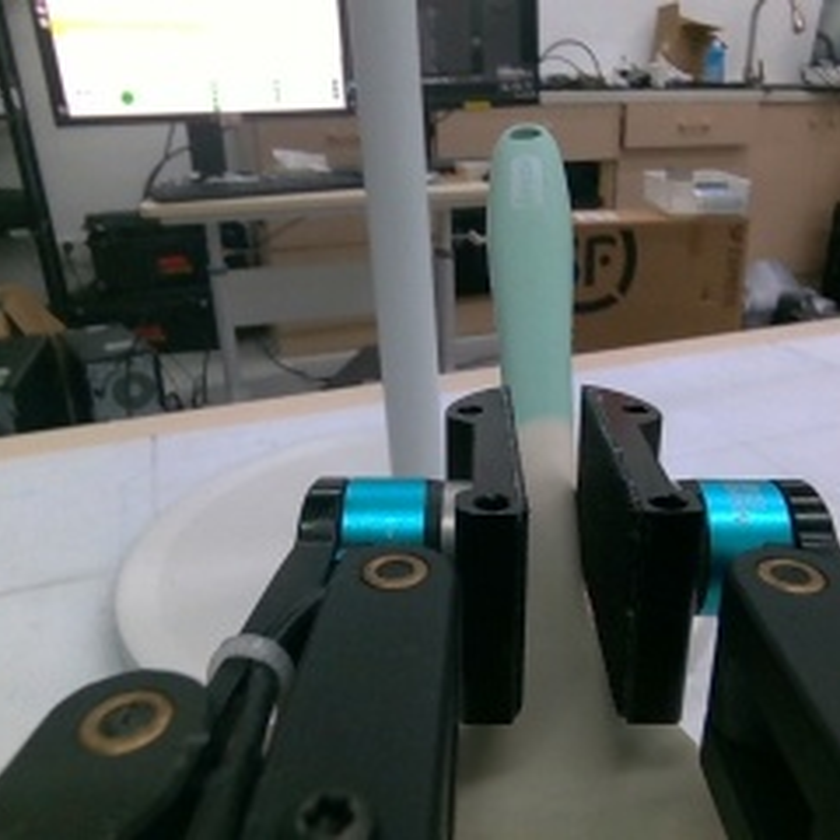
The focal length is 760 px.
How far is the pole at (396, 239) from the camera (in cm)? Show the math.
True span ≈ 1.8 cm
Edges: (368, 241), (428, 237)
Span in pixels = √((428 − 368)² + (241 − 237)²) = 60 px
Depth = focal length × true span / span in pixels = 760 × 1.8 / 60 = 22.8 cm
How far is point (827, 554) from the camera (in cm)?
7.5
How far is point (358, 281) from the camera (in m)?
2.05
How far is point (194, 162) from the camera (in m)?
1.74
